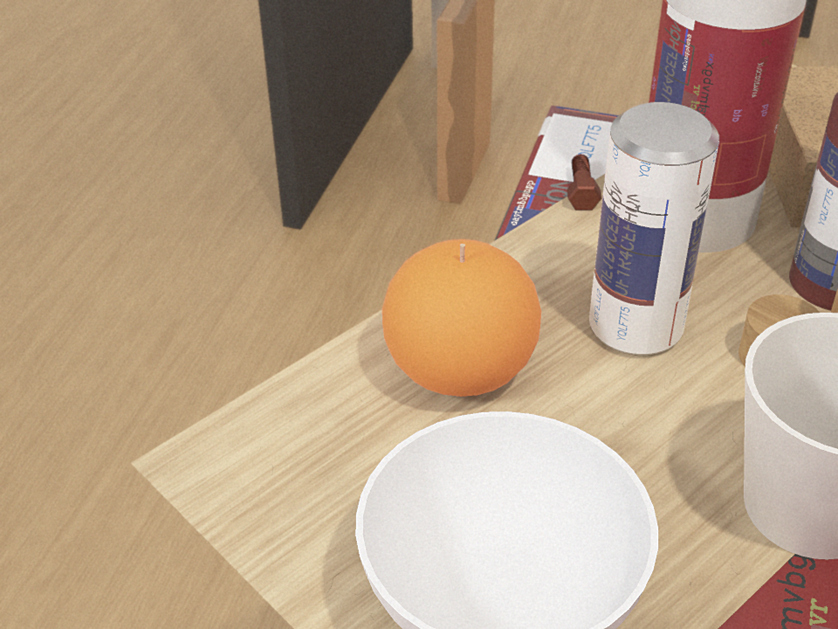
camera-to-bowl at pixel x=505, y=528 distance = 565 mm
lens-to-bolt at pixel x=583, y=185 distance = 747 mm
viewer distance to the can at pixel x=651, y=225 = 595 mm
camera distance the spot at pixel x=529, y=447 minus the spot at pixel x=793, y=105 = -194 mm
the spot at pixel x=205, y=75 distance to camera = 2593 mm
